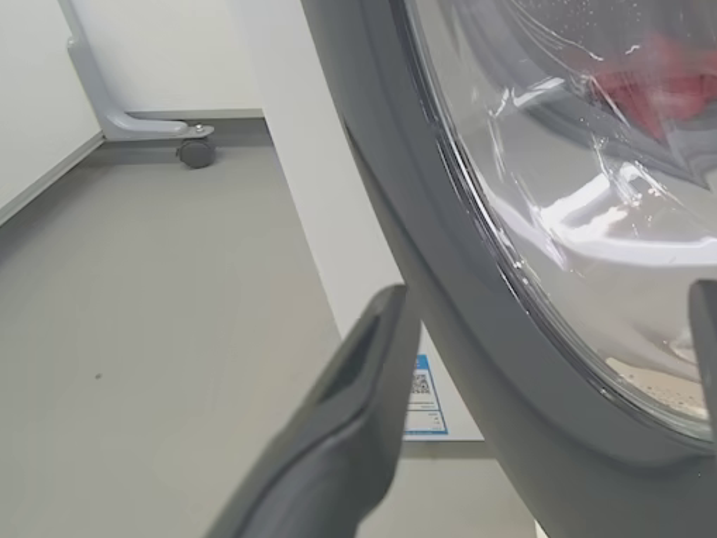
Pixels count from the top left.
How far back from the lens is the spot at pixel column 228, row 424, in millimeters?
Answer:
642 millimeters
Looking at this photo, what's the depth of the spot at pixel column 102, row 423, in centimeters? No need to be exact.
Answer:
66 centimeters
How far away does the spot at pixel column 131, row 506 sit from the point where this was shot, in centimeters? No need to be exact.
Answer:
59 centimeters
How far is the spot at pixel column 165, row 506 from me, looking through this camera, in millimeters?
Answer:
589 millimeters
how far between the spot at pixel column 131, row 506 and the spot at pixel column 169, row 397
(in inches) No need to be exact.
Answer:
4 inches
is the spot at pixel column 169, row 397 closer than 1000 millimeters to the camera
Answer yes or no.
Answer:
Yes
